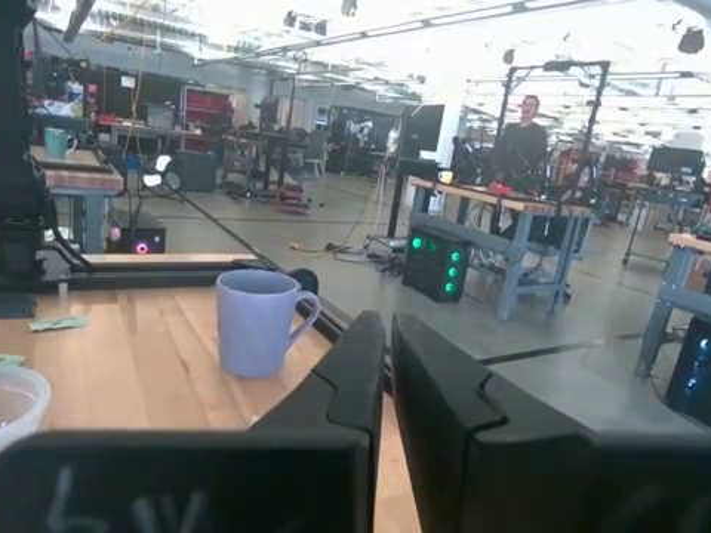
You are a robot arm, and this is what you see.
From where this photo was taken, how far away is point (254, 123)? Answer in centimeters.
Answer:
533.6cm or so.
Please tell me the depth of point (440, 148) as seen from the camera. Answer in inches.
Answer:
The depth is 150.4in.
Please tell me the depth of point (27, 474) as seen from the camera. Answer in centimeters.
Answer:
Close to 3.3cm.
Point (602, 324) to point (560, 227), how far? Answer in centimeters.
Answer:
About 81.2cm, straight-line.
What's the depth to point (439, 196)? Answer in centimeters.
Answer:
The depth is 387.1cm.
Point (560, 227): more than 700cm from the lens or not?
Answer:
No.
